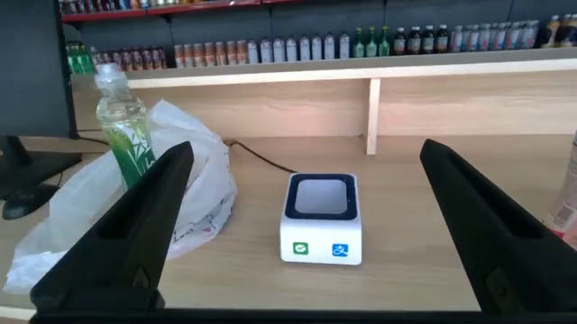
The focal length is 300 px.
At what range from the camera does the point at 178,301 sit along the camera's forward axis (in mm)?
309

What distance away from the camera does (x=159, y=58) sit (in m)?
2.020

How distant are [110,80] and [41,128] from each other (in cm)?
22.9

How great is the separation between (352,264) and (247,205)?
0.191 metres

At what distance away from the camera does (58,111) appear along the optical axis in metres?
0.503

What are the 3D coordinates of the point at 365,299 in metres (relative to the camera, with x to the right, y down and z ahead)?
(0.077, 0.136, 0.293)

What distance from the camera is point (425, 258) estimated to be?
0.333 metres

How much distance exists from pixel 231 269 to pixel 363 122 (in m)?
0.425

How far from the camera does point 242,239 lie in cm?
38.6

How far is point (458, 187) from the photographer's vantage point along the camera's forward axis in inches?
3.88

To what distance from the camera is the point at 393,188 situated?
46.3 centimetres

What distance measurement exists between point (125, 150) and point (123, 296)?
1.304 feet

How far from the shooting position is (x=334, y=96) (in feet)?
2.026

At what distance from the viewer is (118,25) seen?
2183 mm

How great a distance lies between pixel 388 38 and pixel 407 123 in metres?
1.562

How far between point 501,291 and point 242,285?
11.12 inches

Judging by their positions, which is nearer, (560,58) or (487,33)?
(560,58)

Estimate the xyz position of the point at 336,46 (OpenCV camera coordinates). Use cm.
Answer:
(33.7, -81.6, 205.6)

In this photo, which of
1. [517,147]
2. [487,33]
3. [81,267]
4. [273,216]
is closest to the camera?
[81,267]

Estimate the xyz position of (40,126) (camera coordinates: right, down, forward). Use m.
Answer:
(-0.427, -0.063, 0.503)

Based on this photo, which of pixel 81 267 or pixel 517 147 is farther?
pixel 517 147

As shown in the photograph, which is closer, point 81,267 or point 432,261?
point 81,267

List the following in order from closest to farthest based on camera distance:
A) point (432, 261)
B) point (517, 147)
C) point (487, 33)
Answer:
point (432, 261)
point (517, 147)
point (487, 33)
